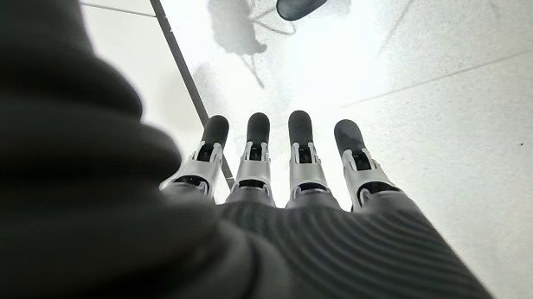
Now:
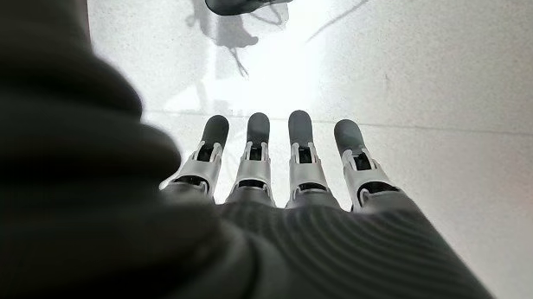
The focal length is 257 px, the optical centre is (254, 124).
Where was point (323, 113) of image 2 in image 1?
[433, 70]
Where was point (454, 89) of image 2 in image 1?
out of view
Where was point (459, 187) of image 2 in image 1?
out of view
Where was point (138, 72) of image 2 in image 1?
[239, 100]
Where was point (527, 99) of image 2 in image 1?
out of view
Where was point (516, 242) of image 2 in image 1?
out of view
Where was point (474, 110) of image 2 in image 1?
out of view
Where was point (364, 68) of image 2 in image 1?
[464, 6]
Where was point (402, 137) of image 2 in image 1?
out of view
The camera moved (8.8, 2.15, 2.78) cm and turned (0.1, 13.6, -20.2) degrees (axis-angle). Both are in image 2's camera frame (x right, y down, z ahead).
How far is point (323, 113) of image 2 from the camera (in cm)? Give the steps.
In image 1: (433, 70)
Lens distortion: small
Corrected for the turn = (433, 70) rotated by (-0.1, -13.6, 20.2) degrees = (361, 124)
Shift in x = 361 - 323 = 38 px
Pixels from centre = 361 - 254 = 107 px
Depth = (focal length · move right - pixels from centre · move ahead) / shift = (257 · 8.8 - 107 · 2.78) / 38 = (2261.6 - 297.46) / 38 = 1964.14 / 38 = 51.7 cm
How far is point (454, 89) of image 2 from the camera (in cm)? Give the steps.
In image 1: out of view, so can't triangulate
Estimated depth ≈ 49.4 cm
